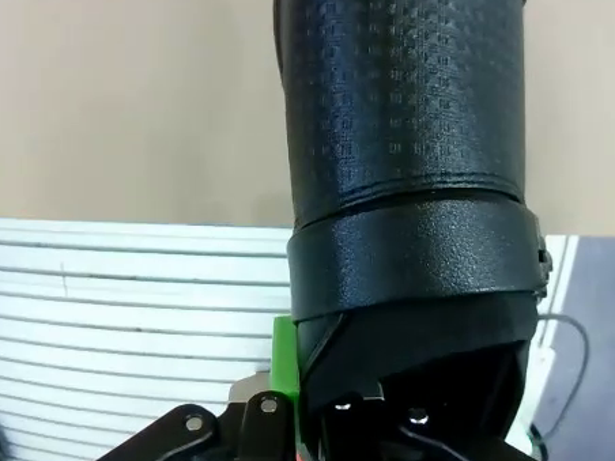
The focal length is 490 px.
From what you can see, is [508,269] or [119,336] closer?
[508,269]

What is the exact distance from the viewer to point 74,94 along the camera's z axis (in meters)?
0.273

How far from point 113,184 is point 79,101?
0.057 metres

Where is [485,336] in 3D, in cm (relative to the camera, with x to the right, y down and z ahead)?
(3.7, 2.2, 9.7)

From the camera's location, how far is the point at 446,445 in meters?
0.092

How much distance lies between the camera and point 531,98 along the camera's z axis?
287 mm

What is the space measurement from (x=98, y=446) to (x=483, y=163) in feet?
2.019

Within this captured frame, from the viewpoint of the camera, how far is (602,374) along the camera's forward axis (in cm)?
152.8

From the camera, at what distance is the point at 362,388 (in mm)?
105

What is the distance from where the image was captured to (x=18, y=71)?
0.265m

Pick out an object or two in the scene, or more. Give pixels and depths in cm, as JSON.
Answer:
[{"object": "shoe", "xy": [410, 131], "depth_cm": 10.2}, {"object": "table", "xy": [68, 37], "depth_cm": 26.0}]

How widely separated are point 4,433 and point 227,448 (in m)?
0.636

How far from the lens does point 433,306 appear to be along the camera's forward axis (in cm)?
9.7

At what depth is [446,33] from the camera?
103 mm

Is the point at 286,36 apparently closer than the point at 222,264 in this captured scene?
Yes

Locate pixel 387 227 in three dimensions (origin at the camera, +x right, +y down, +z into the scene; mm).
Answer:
(16, 0, 100)

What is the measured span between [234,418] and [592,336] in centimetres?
170.2
